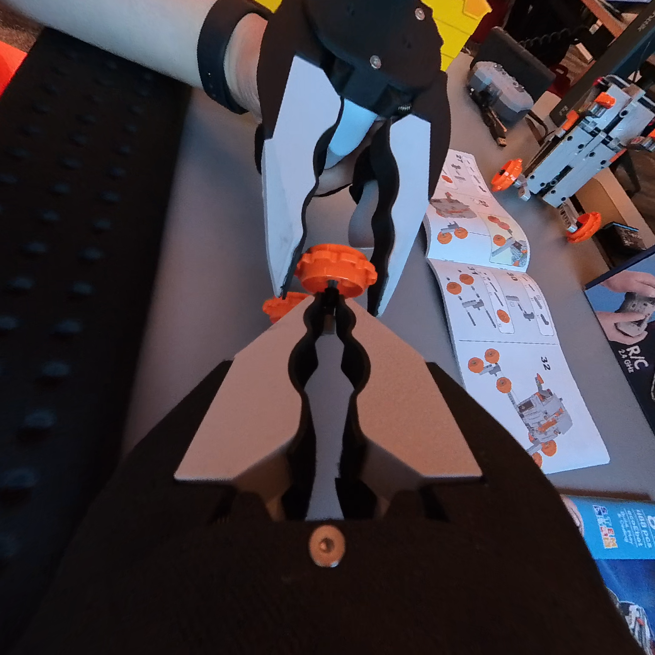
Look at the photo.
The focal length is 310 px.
The depth of pixel column 71, row 106 is 8 inches.
The small black pin near column 329, row 314 lies at roughly 6 inches from the camera.
Between the grey block near column 499, row 87 and the small black pin near column 329, row 314, the distance is 21 inches.
In terms of distance to the camera, between the grey block near column 499, row 87 and pixel column 194, row 321 the larger belongs to the grey block near column 499, row 87.
From the camera's viewpoint, the farther of pixel column 3, row 611 and pixel column 16, row 19 is pixel column 16, row 19.
Pixel column 465, row 162 sits 15 inches from the camera.
